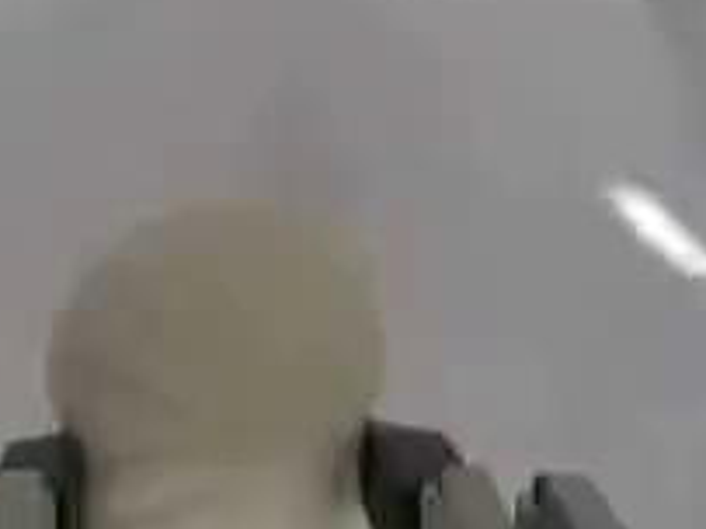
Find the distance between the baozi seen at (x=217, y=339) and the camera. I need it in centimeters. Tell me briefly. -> The baozi seen at (x=217, y=339) lies at roughly 18.8 cm from the camera.
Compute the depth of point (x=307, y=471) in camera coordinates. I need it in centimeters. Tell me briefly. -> Point (x=307, y=471) has a depth from the camera of 18.8 cm.
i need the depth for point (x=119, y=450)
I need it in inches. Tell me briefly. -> Point (x=119, y=450) is at a depth of 7.2 in.
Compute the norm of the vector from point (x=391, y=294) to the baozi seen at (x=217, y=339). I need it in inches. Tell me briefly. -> The distance of point (x=391, y=294) from the baozi seen at (x=217, y=339) is about 5.5 in.
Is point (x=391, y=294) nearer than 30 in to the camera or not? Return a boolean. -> true
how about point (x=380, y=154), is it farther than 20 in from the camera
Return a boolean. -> false
